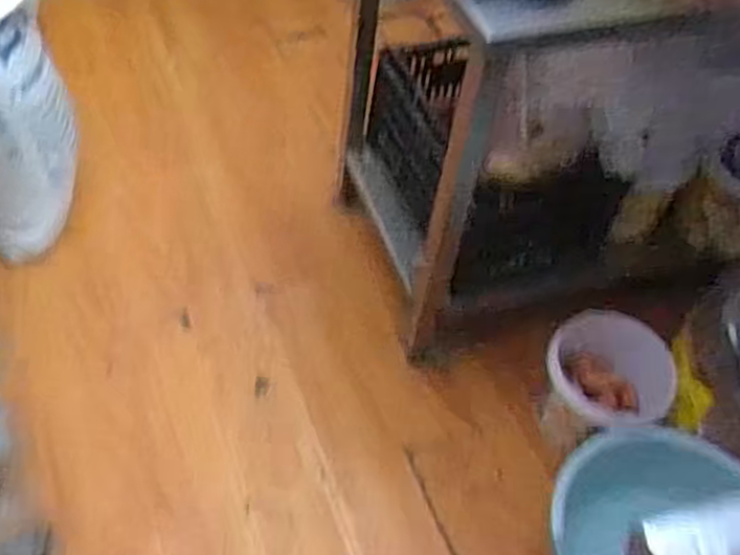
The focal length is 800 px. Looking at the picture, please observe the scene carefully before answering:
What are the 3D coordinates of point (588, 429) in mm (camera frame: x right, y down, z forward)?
(358, 249, 1391)

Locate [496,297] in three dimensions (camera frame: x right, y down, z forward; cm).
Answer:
(22.6, 3.4, 148.4)

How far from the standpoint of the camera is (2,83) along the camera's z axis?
1390mm

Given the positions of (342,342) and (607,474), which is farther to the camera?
(342,342)

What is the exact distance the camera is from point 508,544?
4.657 feet

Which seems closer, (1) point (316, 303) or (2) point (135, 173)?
(1) point (316, 303)

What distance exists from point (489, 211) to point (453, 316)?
20.4cm

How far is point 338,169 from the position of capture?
1821 millimetres

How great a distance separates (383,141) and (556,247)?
422 millimetres

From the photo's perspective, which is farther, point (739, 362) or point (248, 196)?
point (248, 196)

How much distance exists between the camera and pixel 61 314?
5.189ft

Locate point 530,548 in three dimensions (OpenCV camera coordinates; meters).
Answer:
(0.264, 0.453, 1.420)

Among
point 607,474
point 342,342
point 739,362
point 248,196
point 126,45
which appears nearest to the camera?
point 607,474

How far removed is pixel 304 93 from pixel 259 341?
30.08 inches

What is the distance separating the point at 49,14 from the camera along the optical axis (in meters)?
2.249

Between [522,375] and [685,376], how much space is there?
0.870 ft

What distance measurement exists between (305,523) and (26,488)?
48.7 cm

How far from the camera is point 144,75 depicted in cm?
213.8

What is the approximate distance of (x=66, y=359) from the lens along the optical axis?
4.991 ft

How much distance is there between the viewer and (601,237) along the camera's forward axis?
4.778 ft

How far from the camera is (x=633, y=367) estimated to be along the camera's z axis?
4.788ft

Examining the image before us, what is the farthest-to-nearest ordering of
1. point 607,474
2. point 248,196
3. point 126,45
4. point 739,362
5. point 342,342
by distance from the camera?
1. point 126,45
2. point 248,196
3. point 342,342
4. point 739,362
5. point 607,474

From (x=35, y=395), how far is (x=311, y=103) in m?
1.005
